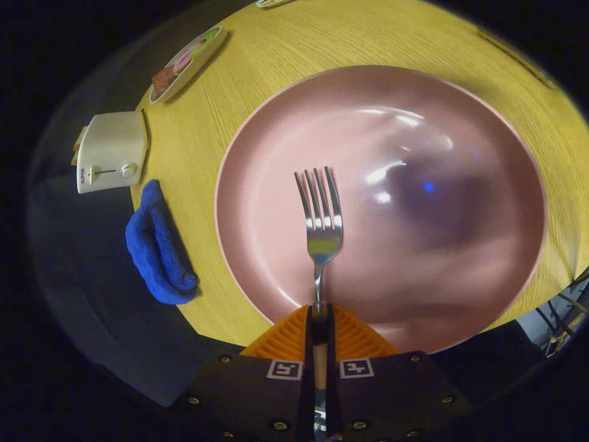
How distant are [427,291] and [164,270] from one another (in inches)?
10.67

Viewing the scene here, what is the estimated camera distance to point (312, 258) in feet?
0.41

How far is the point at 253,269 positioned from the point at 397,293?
0.10 m

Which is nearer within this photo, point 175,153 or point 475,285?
point 475,285

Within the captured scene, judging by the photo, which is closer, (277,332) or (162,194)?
(277,332)

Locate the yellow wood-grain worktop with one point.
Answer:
(268, 55)

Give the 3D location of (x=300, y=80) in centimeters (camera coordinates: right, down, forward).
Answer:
(0.0, -9.0, 8.5)

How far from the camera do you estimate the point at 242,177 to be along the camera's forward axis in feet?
0.43

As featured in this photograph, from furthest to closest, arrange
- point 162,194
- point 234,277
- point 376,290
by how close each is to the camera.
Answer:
point 162,194 → point 234,277 → point 376,290

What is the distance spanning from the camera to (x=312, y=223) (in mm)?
123

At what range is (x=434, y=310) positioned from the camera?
0.09 metres

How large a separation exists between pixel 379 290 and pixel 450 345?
0.07 meters

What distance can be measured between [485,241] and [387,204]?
0.06m

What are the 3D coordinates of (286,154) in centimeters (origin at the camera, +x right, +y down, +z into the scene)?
(-0.6, -4.9, 12.3)

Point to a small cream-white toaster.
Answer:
(111,150)

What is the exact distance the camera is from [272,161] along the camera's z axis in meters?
0.13

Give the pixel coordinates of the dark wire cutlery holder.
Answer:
(575, 304)

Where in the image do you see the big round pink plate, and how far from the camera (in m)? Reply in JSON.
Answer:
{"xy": [268, 153], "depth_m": 0.126}

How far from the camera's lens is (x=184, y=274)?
22.0 cm

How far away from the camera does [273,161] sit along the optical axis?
5.03 inches

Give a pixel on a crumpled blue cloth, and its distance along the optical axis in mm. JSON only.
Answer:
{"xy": [161, 252], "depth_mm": 208}

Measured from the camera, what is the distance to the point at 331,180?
11.3 centimetres

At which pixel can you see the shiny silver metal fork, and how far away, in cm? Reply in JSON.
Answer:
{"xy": [320, 212], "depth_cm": 12.1}
